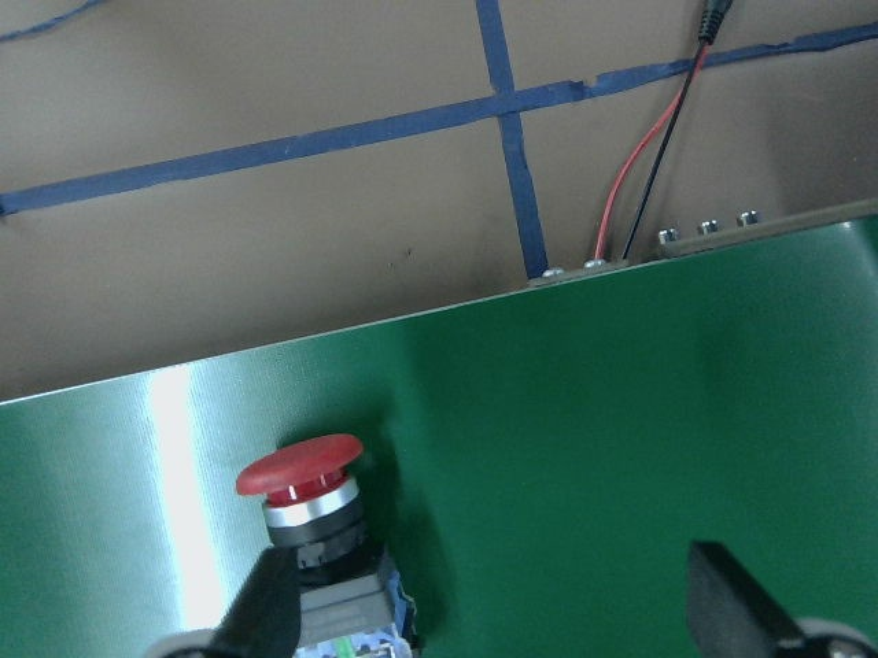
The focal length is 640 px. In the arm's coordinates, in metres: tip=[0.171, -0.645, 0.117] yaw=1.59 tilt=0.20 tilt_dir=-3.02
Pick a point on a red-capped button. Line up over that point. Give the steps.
Red-capped button: pixel (306, 469)
Where the gripper would land: (481, 515)
Gap right in the picture ≈ -0.054 m
Gap up in the picture ≈ 0.018 m
Picture right, in the arm's axes = (cos(yaw), sin(yaw)) = (cos(1.59), sin(1.59)) = (-0.019, 1.000)
Picture up, in the arm's axes = (-sin(yaw), cos(yaw)) = (-1.000, -0.019)
Move = gap right · picture right + gap up · picture up = -0.054 · (-0.019, 1.000) + 0.018 · (-1.000, -0.019) = (-0.017, -0.054) m
Goal = tip + move = (0.171, -0.645) + (-0.017, -0.054) = (0.154, -0.699) m
Length of the move = √((-0.017)² + (-0.054)²) = 0.057 m
Already lined up (within 0.02 m)? 0.057 ≥ 0.02, so no
